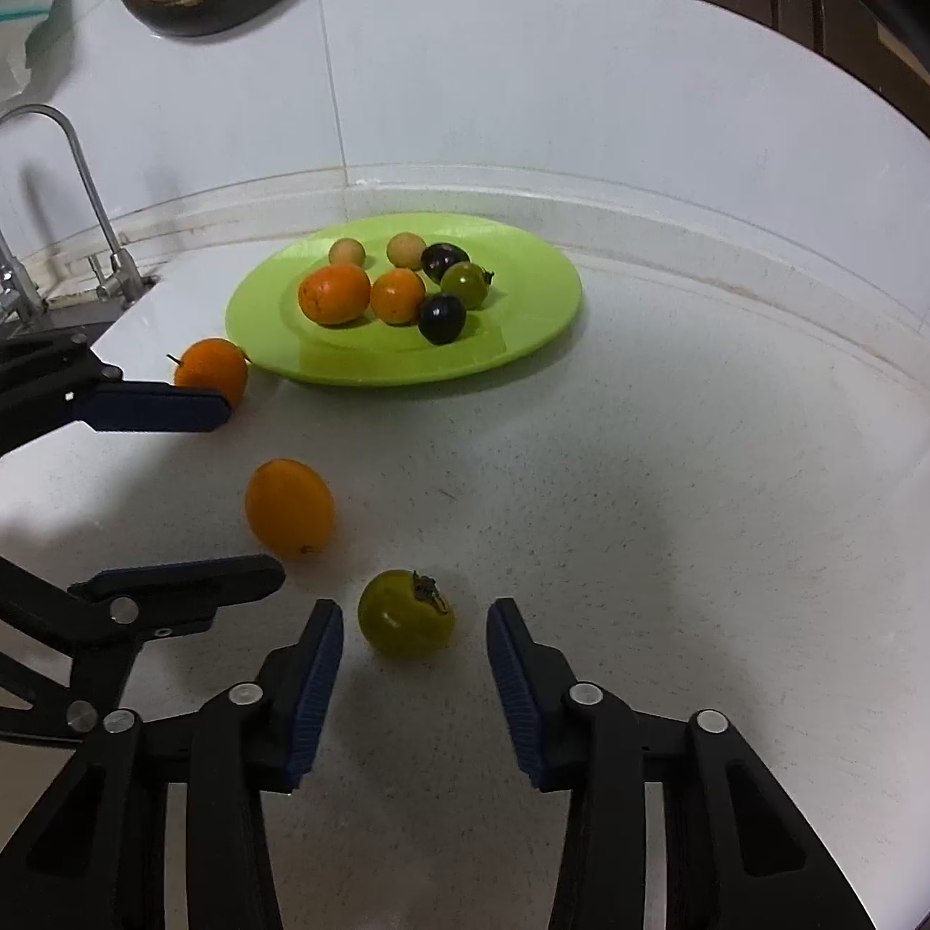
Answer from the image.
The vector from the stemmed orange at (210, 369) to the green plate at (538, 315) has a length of 169 millimetres.
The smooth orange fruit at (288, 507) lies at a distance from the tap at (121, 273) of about 376 millimetres.
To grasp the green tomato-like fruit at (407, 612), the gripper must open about 27 millimetres.
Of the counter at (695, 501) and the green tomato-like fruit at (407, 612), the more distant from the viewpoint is the counter.
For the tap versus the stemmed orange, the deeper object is the tap.
